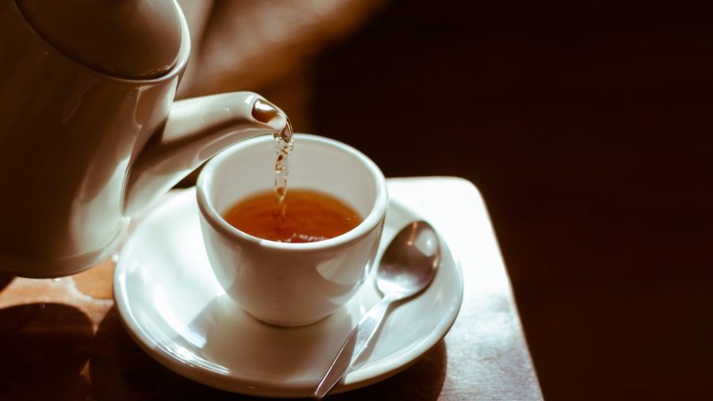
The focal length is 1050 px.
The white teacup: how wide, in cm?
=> Roughly 8.2cm.
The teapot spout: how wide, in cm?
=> Roughly 2.7cm.
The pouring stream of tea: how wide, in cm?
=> Roughly 0.7cm.
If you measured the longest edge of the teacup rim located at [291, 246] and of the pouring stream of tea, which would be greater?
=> The teacup rim.
